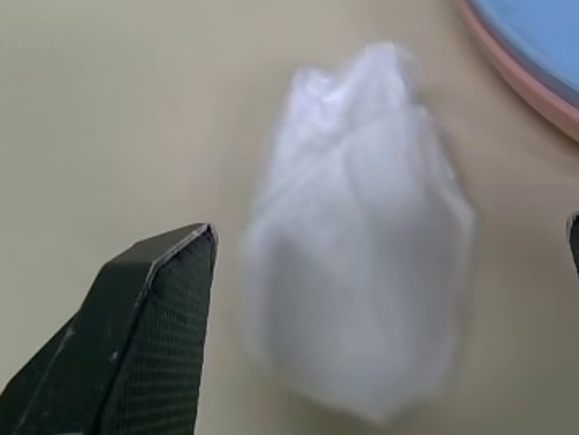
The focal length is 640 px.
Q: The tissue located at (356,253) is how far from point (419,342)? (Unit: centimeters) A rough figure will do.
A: 2cm.
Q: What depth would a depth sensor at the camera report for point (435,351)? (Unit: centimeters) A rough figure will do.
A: 13cm.
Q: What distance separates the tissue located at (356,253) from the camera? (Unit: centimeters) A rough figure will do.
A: 13cm.
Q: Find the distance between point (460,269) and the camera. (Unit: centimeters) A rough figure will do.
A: 14cm.
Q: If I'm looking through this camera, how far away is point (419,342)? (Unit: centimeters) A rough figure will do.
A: 13cm.
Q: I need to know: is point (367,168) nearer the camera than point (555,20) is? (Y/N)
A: Y.
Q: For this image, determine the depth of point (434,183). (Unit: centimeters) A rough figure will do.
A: 14cm.
